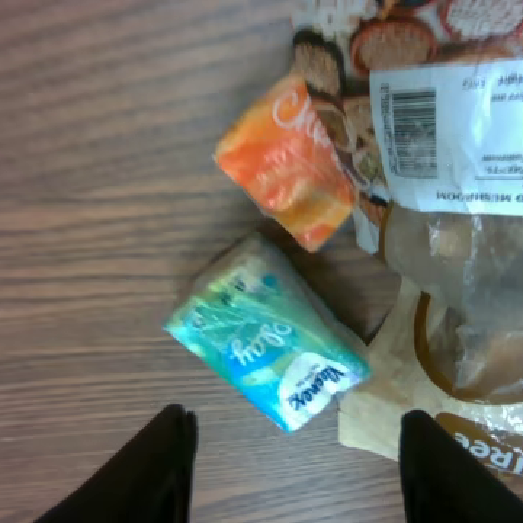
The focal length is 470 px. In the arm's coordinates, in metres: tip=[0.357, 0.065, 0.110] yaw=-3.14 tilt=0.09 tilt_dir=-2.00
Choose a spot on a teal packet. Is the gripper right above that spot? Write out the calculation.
Teal packet: pixel (252, 321)
Spot straight below the gripper: (299, 249)
Gap right in the picture ≈ -0.018 m
Gap up in the picture ≈ -0.020 m
Picture right, in the arm's axes = (cos(yaw), sin(yaw)) = (cos(-3.14), sin(-3.14)) = (-1.000, -0.002)
Picture up, in the arm's axes = (-sin(yaw), cos(yaw)) = (0.002, -1.000)
Move = gap right · picture right + gap up · picture up = -0.018 · (-1.000, -0.002) + (-0.020) · (0.002, -1.000) = (0.018, 0.020) m
Target = tip + move = (0.357, 0.065) + (0.018, 0.020) = (0.375, 0.085) m
Distance to move = √(0.018² + 0.020²) = 0.027 m
Lined up (within 0.02 m)? 0.027 ≥ 0.02, so no
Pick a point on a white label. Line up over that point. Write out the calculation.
White label: pixel (472, 121)
Spot straight below the gripper: (299, 249)
Gap right in the picture ≈ 0.043 m
Gap up in the picture ≈ 0.058 m
Picture right, in the arm's axes = (cos(yaw), sin(yaw)) = (cos(-3.14), sin(-3.14)) = (-1.000, -0.002)
Picture up, in the arm's axes = (-sin(yaw), cos(yaw)) = (0.002, -1.000)
Move = gap right · picture right + gap up · picture up = 0.043 · (-1.000, -0.002) + 0.058 · (0.002, -1.000) = (-0.043, -0.058) m
Target = tip + move = (0.357, 0.065) + (-0.043, -0.058) = (0.314, 0.007) m
Distance to move = √((-0.043)² + (-0.058)²) = 0.072 m
Lined up before the move (within 0.02 m)? 0.072 ≥ 0.02, so no
